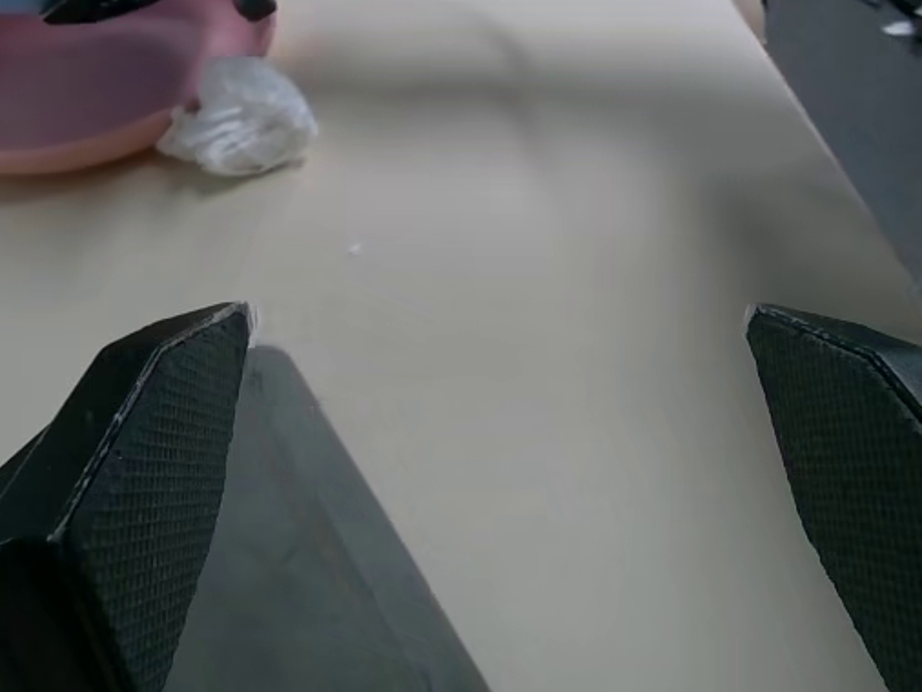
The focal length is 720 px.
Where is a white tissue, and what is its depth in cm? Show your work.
Location: (254, 124)
Endpoints: (211, 171), (279, 74)
Size in the image = √((279 − 211)² + (171 − 74)²) = 118 px
Real size ≈ 5.1 cm
Depth = focal length × real size ÷ size in the image = 720 × 5.1 ÷ 118 = 31.1 cm
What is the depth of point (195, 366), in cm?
8.2
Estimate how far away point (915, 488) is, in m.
0.07
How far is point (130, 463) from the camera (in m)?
0.07
